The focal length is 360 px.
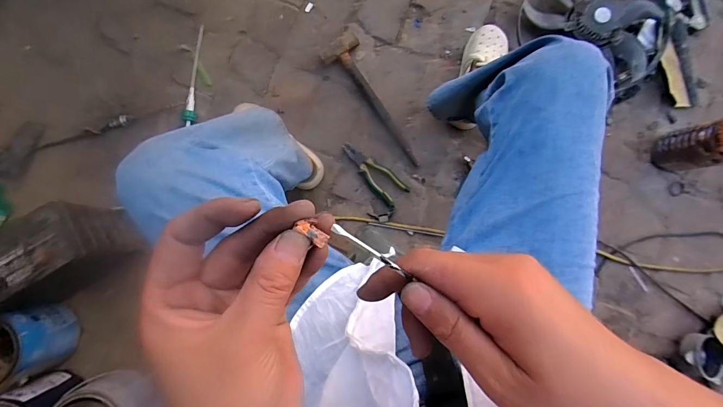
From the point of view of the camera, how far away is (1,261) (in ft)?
2.212

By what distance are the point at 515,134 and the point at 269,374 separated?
15.91 inches

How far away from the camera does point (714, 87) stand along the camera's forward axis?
918 millimetres

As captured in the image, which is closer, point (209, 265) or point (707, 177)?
point (209, 265)

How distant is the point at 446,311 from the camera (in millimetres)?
170

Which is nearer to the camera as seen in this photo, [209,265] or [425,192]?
[209,265]

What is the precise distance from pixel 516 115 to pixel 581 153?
0.089 m

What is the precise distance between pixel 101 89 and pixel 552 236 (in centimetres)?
103.1

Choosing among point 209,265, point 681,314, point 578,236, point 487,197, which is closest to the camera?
point 209,265

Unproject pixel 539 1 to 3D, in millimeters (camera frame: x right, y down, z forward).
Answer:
(455, -516, 921)

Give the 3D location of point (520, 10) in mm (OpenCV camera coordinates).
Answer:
(394, -479, 894)

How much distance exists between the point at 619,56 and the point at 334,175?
0.750m

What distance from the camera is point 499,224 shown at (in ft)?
1.446

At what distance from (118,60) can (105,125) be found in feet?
0.540

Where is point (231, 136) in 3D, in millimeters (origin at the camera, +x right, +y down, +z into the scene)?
(-224, -115, 621)

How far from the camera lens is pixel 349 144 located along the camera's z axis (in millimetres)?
899

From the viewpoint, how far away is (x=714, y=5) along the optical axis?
37.51 inches

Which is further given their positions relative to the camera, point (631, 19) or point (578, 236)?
point (631, 19)

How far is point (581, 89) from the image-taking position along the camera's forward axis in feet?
1.364

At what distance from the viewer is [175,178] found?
1.321 ft

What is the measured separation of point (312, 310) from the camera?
42.0cm

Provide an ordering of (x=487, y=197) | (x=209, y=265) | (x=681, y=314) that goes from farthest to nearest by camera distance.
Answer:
1. (x=681, y=314)
2. (x=487, y=197)
3. (x=209, y=265)

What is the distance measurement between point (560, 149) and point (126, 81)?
0.962m
